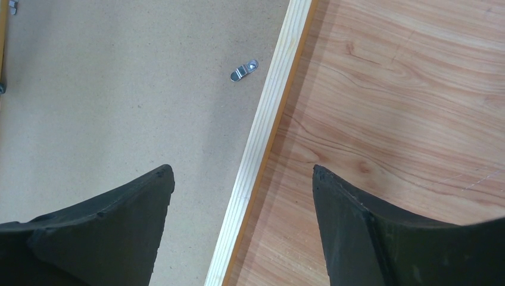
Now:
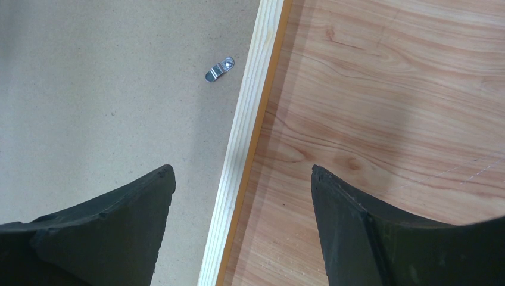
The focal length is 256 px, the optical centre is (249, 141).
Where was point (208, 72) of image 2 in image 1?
[233, 72]
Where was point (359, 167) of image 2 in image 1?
[369, 171]
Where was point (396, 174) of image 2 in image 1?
[403, 178]
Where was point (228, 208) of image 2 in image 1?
[243, 200]
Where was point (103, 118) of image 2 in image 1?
[130, 110]
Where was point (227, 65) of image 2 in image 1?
[251, 66]
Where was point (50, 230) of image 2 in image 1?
on the gripper
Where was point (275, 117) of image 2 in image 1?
[292, 119]
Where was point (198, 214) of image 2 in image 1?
[213, 205]
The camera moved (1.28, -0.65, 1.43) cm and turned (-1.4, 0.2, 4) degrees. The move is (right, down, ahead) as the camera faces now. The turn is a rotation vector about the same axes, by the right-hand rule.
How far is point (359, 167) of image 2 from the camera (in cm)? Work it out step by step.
Match in image 1: (369, 171)
Lens distortion: small
Corrected for the turn = (369, 171) rotated by (1.4, -0.2, -4) degrees = (369, 156)
Parallax in y = 156 − 167 = -11 px
Pixels from centre = 156 − 141 = 15 px
Depth = (focal length × move down − pixels from centre × move ahead) / parallax = (256 × (-0.65) − 15 × 1.43) / (-11) = (-166.4 − 21.45) / (-11) = -187.85 / (-11) = 17.1 cm
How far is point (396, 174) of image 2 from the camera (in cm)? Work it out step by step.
Match in image 1: (403, 178)
Lens distortion: small
Corrected for the turn = (403, 178) rotated by (1.4, -0.2, -4) degrees = (403, 161)
Parallax in y = 161 − 174 = -13 px
Pixels from centre = 161 − 141 = 20 px
Depth = (focal length × move down − pixels from centre × move ahead) / parallax = (256 × (-0.65) − 20 × 1.43) / (-13) = (-166.4 − 28.6) / (-13) = -195 / (-13) = 15.0 cm
